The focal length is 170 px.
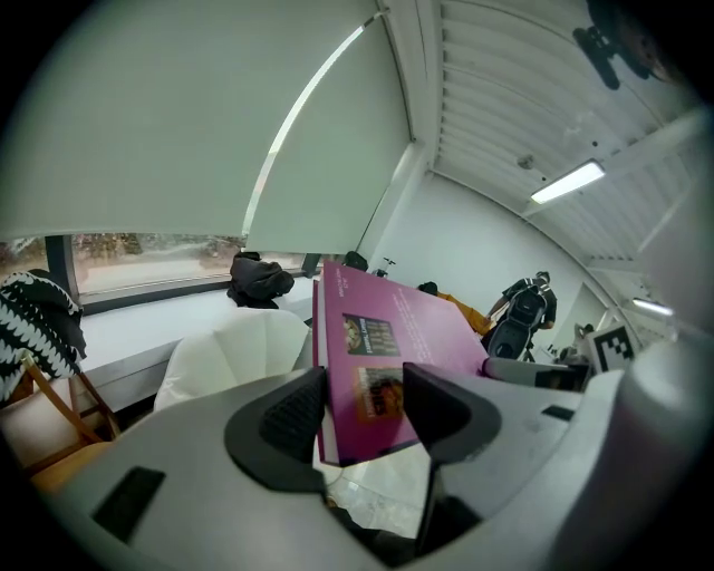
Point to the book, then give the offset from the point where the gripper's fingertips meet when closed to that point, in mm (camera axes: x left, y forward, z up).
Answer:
(392,334), offset (-15, 6, 18)

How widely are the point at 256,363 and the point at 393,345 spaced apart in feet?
2.666

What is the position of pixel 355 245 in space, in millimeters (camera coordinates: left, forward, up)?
(68, 2245, 530)

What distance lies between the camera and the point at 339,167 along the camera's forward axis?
3.721 feet

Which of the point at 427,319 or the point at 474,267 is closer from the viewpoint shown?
the point at 427,319

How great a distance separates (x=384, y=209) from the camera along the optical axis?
2212mm

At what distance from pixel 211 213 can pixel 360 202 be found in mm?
1467

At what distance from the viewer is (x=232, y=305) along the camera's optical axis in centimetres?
80.0

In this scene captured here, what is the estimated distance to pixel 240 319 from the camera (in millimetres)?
650

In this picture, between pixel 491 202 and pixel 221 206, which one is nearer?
pixel 221 206

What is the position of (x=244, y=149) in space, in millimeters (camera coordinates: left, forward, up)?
(503, 527, 589)

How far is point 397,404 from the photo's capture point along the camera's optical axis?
9.2cm

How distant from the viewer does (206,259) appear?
0.847 metres

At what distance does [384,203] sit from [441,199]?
1.377 m

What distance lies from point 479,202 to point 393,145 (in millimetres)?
2051

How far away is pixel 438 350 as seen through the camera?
4.93 inches

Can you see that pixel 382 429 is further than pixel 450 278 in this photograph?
No

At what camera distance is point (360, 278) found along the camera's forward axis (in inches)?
5.37
